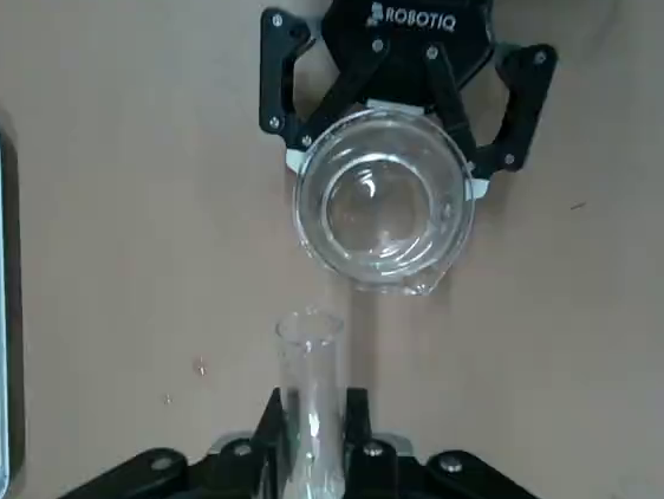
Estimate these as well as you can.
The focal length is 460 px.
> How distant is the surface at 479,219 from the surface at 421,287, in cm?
6.0 centimetres
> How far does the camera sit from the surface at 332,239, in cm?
21.7 centimetres
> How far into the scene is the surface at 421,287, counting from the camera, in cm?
28.2 centimetres
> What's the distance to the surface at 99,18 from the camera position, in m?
0.291 metres
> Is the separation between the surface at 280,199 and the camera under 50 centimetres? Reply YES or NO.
YES
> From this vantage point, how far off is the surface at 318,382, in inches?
4.9 inches
